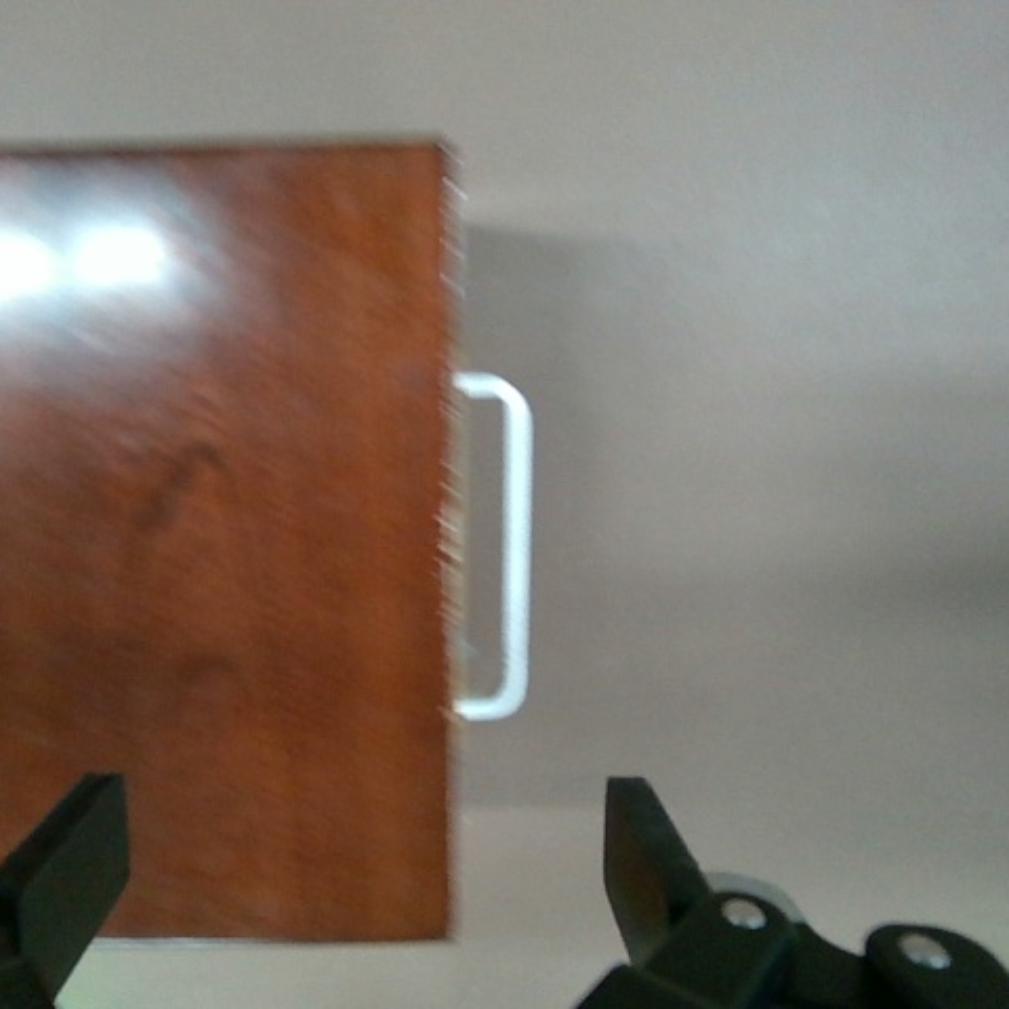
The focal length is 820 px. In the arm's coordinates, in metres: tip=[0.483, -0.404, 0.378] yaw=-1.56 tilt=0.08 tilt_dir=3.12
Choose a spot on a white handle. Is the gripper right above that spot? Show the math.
White handle: at (474, 383)
Where the gripper would land: (392, 595)
Offset right in the image ~ 0.049 m
Offset up in the image ~ 0.082 m
Image right, in the arm's axes = (cos(yaw), sin(yaw)) = (cos(-1.56), sin(-1.56)) = (0.011, -1.000)
Image up, in the arm's axes = (-sin(yaw), cos(yaw)) = (1.000, 0.011)
Move = offset right * image right + offset up * image up = 0.049 * (0.011, -1.000) + 0.082 * (1.000, 0.011) = (0.083, -0.048) m
Goal = tip + move = (0.483, -0.404) + (0.083, -0.048) = (0.566, -0.452) m
Distance to move = sqrt(0.083**2 + (-0.048)**2) = 0.096 m
Lined up (within 0.02 m)? 0.096 >= 0.02, so no
